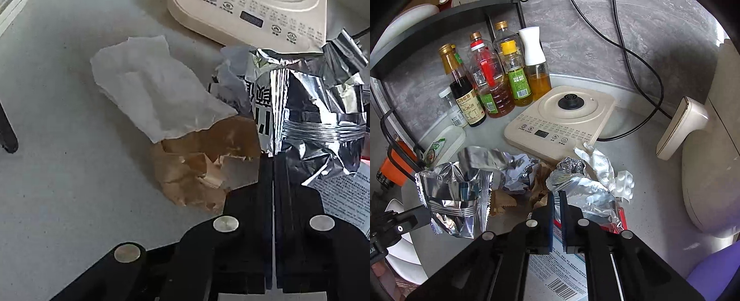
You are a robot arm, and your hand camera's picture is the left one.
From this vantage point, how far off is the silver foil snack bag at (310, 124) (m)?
0.139 m
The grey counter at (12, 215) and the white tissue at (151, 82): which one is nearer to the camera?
the grey counter
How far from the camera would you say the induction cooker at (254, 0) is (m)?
0.300 m
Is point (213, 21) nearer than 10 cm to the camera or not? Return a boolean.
false
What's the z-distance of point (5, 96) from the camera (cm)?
22.0 cm
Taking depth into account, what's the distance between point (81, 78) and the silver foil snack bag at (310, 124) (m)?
0.184 m
